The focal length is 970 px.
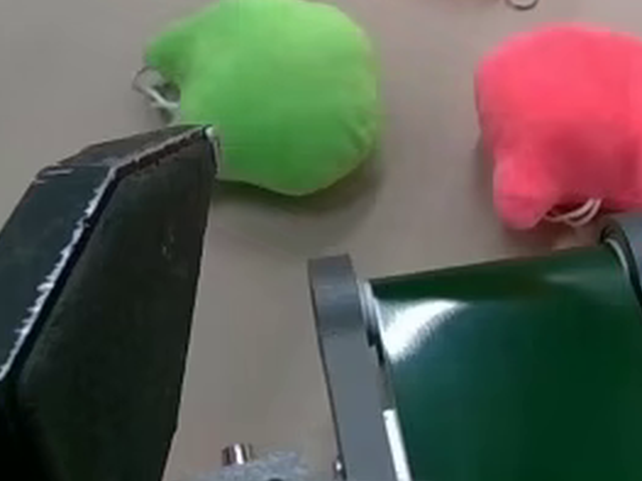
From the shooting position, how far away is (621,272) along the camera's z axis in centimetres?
28.2

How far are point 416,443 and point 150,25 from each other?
0.821 feet

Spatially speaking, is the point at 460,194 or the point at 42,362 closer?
the point at 42,362

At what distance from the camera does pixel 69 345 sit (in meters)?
0.068

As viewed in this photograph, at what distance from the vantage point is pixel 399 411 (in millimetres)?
264

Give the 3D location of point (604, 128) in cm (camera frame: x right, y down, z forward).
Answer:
(10.2, -4.0, 33.8)

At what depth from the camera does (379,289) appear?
0.941ft

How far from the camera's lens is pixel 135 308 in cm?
8.0

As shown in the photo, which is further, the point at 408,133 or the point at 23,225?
the point at 408,133

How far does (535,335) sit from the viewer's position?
274 millimetres

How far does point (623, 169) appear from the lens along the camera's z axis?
0.338 m

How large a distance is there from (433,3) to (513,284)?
7.72 inches

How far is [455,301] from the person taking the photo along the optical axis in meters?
0.282

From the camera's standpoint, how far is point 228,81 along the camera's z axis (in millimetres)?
358

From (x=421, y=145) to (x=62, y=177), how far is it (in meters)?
0.322

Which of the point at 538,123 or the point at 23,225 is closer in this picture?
the point at 23,225

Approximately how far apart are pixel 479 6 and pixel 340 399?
238 millimetres

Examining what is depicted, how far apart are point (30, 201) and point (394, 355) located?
20.7 centimetres

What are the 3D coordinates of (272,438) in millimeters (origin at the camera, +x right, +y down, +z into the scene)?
(-15, 62, 325)

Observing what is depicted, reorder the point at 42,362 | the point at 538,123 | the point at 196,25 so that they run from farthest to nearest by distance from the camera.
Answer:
the point at 196,25
the point at 538,123
the point at 42,362

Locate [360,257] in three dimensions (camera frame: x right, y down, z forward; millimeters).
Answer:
(15, 6, 361)

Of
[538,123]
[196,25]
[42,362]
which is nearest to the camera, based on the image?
[42,362]

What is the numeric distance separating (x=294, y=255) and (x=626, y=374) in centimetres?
14.0
